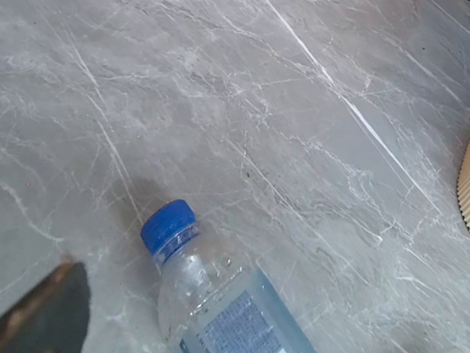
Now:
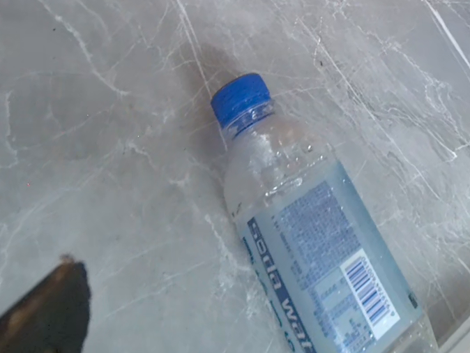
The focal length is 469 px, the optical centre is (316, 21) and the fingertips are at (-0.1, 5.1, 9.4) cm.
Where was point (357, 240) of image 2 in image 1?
[277, 341]
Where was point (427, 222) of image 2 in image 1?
[359, 310]
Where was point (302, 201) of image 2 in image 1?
[225, 314]
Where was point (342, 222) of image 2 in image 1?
[262, 326]
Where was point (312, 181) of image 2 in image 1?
[233, 293]
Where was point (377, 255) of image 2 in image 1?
[298, 352]
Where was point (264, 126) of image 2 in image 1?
[190, 248]
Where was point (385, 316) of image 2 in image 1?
out of view
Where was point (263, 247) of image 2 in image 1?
out of view
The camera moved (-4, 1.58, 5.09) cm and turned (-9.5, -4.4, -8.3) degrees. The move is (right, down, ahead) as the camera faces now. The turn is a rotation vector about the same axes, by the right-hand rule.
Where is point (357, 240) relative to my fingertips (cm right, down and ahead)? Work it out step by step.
Same point in image 1: (277, 341)
Lens distortion: small
Without the rotation = (277, 341) rotated by (9.5, 4.4, 8.3) degrees = (279, 231)
Parallax in x = 279 - 357 = -78 px
Pixels from centre = 279 - 316 = -37 px
Depth = (focal length * move right - pixels from centre * move ahead) / parallax = (469 * (-4) - (-37) * 5.09) / (-78) = (-1876 - (-188.33)) / (-78) = -1687.67 / (-78) = 21.6 cm
Right of the camera ≈ 1.9 cm
Down from the camera ≈ 9.5 cm
From the fingertips = (right, down, depth) - fingertips = (1.9, 9.5, 21.6) - (-0.1, 5.1, 9.4) = (2.0, 4.4, 12.2) cm
Between the fingers? no
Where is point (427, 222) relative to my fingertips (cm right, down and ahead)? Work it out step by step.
Same point in image 1: (359, 310)
Lens distortion: small
Without the rotation = (359, 310) rotated by (9.5, 4.4, 8.3) degrees = (357, 219)
Parallax in x = 357 - 427 = -70 px
Pixels from centre = 357 - 316 = 41 px
Depth = (focal length * move right - pixels from centre * move ahead) / parallax = (469 * (-4) - 41 * 5.09) / (-70) = (-1876 - 208.69) / (-70) = -2084.69 / (-70) = 29.8 cm
Right of the camera ≈ 7.1 cm
Down from the camera ≈ 12.0 cm
From the fingertips = (right, down, depth) - fingertips = (7.1, 12.0, 29.8) - (-0.1, 5.1, 9.4) = (7.2, 6.9, 20.4) cm
Between the fingers? no
